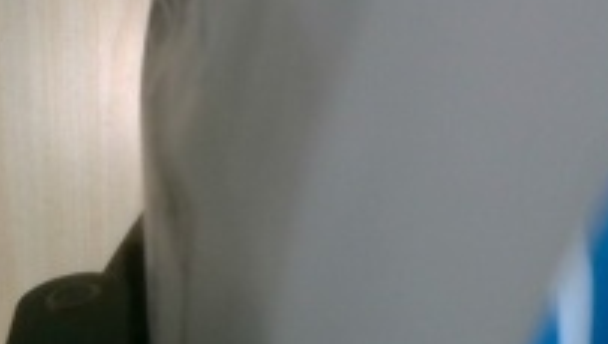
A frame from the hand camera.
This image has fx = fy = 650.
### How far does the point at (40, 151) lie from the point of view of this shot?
About 19.3 cm from the camera.

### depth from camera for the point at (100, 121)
That's 21.9 cm.

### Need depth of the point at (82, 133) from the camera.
Depth: 21.0 cm.

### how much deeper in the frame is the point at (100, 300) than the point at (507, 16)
Depth difference is 2.9 cm.

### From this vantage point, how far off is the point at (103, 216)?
It's 21.8 cm away.

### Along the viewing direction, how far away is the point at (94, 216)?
Estimated at 21.4 cm.

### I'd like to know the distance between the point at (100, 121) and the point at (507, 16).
Estimated: 18.9 cm.

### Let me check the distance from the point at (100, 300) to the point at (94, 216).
About 14.2 cm.

